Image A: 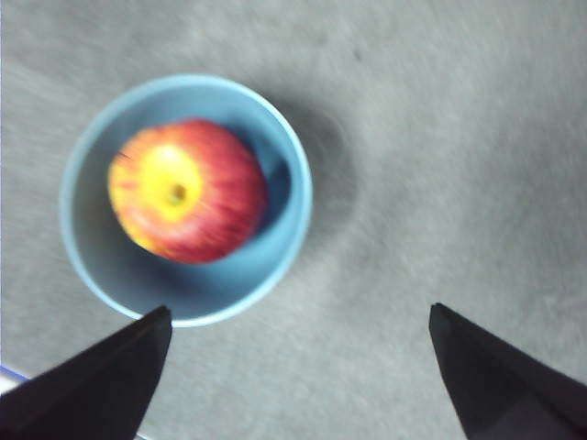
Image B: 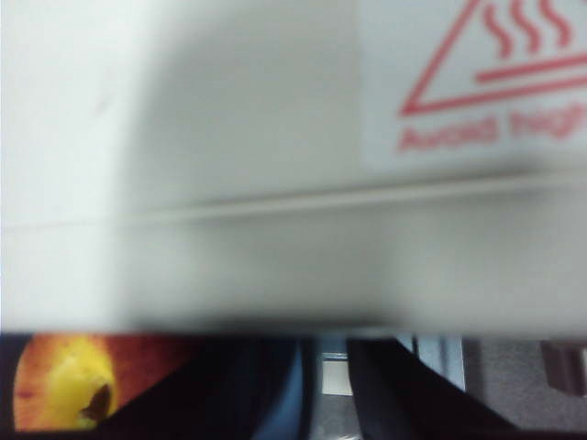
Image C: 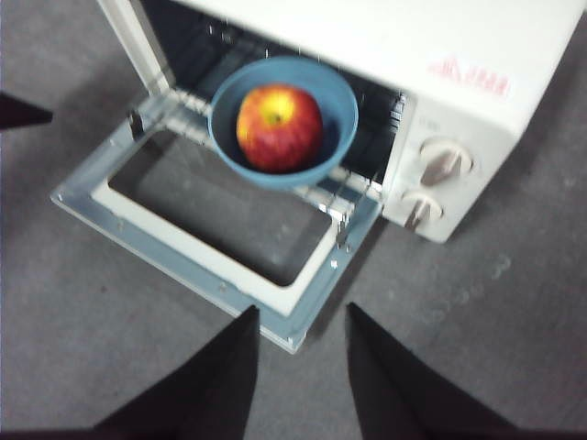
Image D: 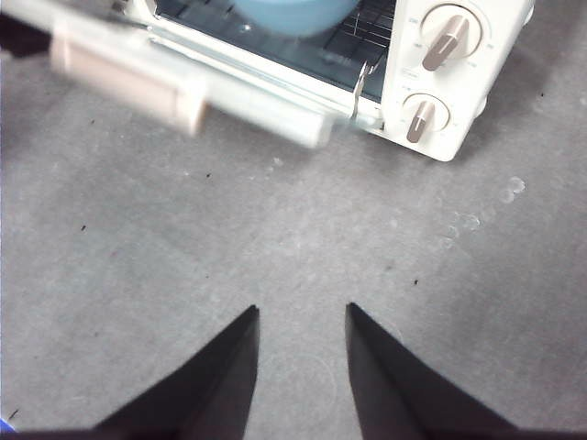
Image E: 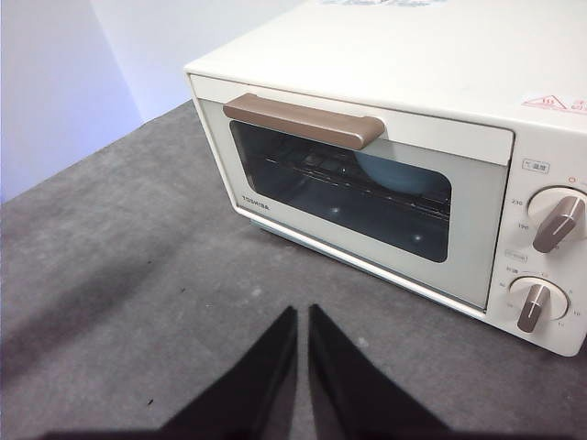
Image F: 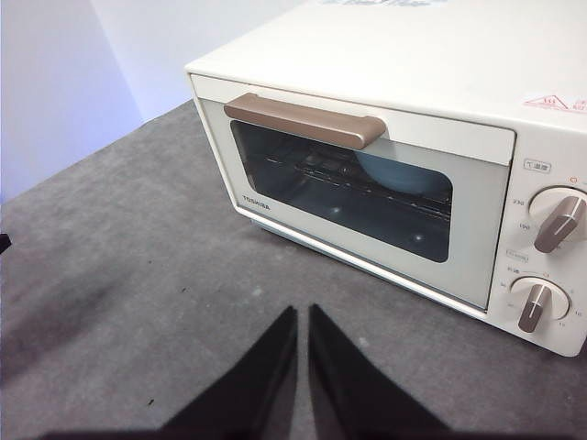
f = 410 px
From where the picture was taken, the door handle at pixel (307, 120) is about 11.6 inches away.
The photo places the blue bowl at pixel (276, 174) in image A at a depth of 9.4 inches.
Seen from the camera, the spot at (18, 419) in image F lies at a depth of 14.3 inches.
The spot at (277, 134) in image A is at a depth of 8.3 inches.
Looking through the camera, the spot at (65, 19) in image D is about 10.0 inches away.
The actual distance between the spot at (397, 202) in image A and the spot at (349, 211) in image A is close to 1.1 inches.
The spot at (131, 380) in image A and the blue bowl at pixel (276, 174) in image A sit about 6.1 inches from each other.
